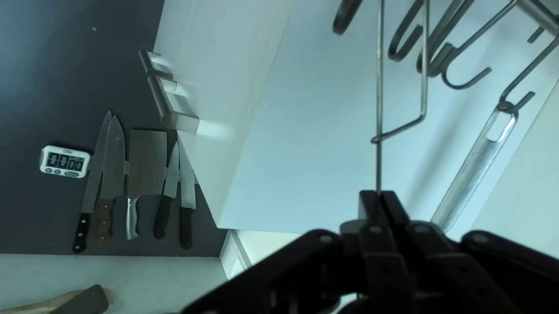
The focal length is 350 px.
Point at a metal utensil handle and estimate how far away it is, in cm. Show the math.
Position in the image: (487, 147)
Opposite edges: (465, 160), (485, 172)
Apparent span = √((485 − 465)² + (172 − 160)²) = 23 px
True span ≈ 1.8 cm
Distance = focal length × true span / apparent span = 350 × 1.8 / 23 = 27.4 cm
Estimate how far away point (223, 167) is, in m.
0.284
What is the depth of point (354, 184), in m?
0.319
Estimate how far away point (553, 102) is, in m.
0.389
